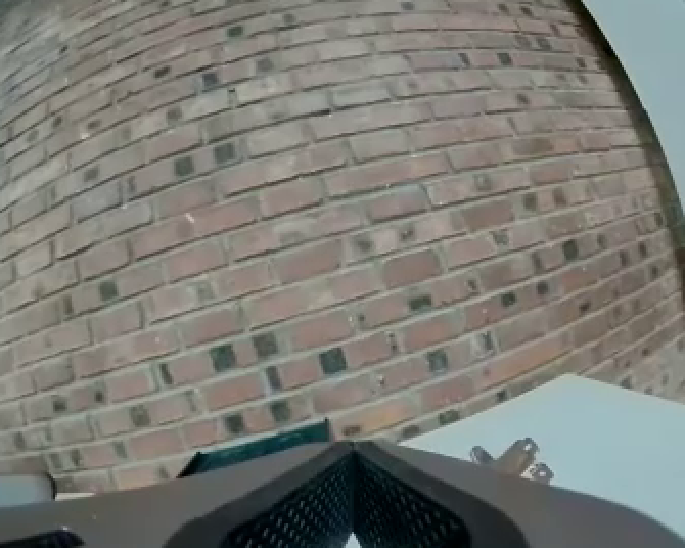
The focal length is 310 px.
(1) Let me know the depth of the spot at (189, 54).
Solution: About 56 centimetres.
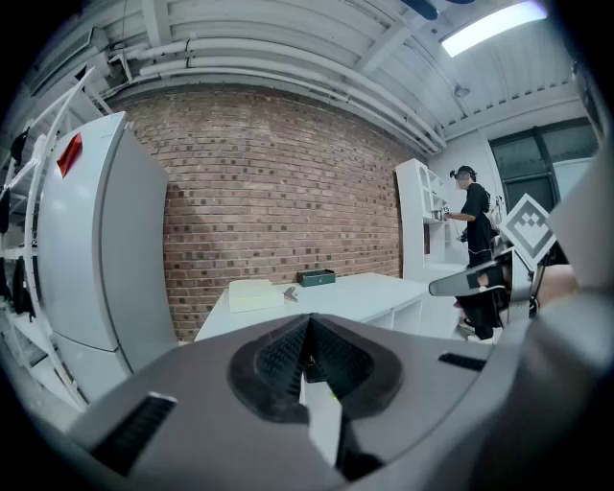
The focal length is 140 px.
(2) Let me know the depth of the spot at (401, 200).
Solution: About 147 centimetres.
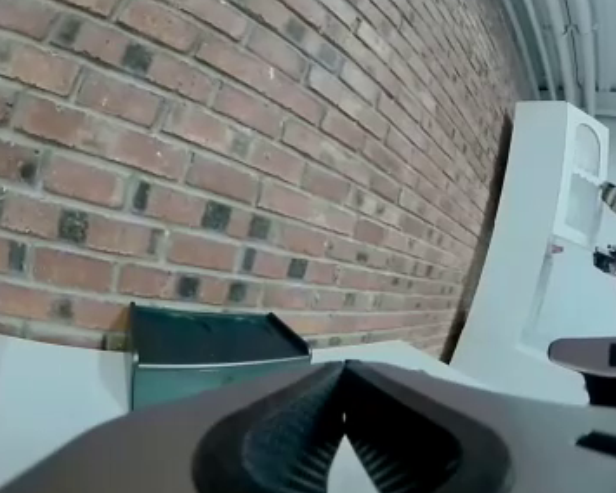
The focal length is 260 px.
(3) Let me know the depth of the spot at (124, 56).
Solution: About 27 centimetres.
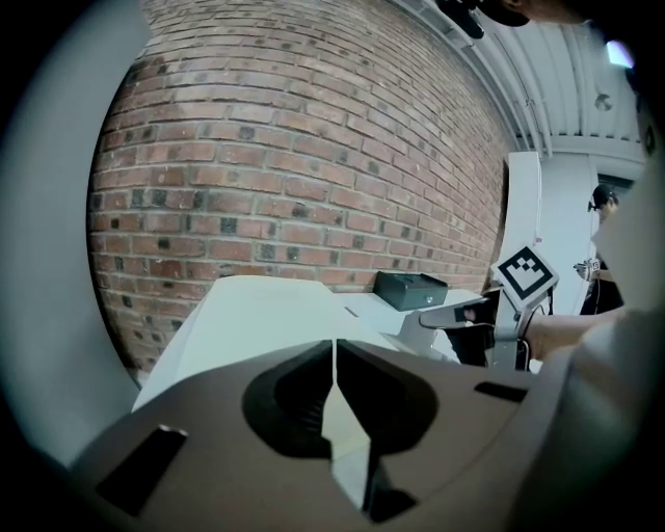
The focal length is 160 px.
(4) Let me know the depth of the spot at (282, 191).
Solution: About 36 centimetres.
